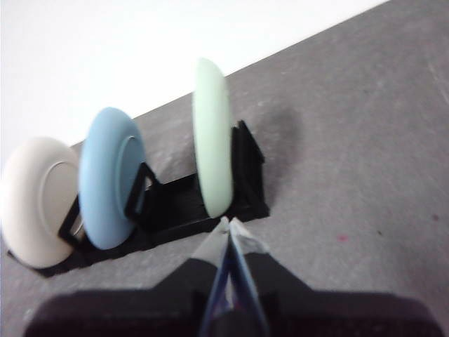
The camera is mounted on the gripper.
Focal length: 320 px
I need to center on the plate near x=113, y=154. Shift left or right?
From what I can see, left.
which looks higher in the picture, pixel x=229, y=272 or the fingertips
The fingertips are higher in the picture.
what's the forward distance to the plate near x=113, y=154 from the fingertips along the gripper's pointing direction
It's 24.7 cm.
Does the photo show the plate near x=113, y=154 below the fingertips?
No.
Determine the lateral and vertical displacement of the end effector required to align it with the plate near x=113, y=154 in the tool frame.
It's 14.0 cm to the left and 5.1 cm down in the gripper's frame.
